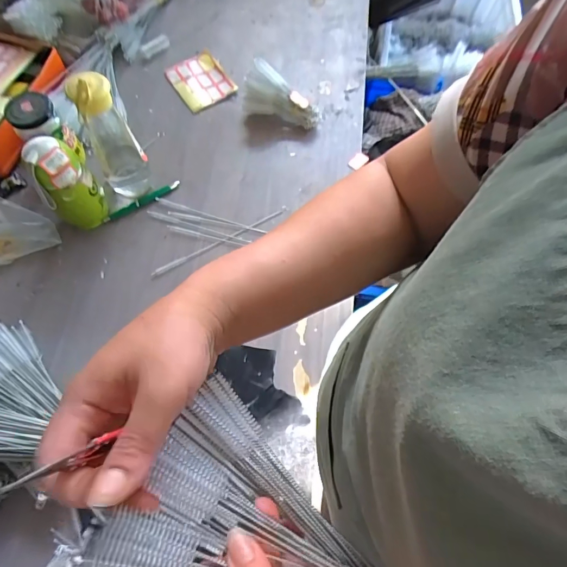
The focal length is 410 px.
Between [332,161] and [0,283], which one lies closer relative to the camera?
[0,283]

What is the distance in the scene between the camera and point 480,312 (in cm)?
14.5

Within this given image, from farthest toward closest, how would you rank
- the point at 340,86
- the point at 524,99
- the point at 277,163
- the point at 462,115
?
the point at 340,86, the point at 277,163, the point at 462,115, the point at 524,99

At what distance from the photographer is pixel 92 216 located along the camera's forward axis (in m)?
0.61

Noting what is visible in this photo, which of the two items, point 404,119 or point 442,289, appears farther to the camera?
point 404,119

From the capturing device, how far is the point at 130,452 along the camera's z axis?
7.74 inches

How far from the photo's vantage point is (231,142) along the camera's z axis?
719 mm

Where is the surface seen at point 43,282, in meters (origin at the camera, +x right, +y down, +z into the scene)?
(-0.360, -0.002, 0.610)

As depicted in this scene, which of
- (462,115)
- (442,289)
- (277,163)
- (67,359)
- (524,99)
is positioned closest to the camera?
(442,289)

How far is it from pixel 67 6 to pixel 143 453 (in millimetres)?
879

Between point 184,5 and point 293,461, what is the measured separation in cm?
89.0

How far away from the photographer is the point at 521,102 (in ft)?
0.69

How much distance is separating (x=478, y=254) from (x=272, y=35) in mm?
838

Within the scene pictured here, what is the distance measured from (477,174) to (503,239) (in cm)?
11.2

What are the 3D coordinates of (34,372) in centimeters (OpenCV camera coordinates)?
(-31.5, 11.2, 51.4)

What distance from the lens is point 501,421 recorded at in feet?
0.42

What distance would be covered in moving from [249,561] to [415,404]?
13.1cm

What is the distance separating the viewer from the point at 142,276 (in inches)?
24.78

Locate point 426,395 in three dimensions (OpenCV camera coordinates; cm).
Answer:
(5.3, 4.1, 15.0)

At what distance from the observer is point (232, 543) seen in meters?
0.22

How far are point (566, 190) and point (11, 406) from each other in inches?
22.41

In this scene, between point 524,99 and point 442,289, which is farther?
point 524,99

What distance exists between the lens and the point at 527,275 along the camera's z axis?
137mm
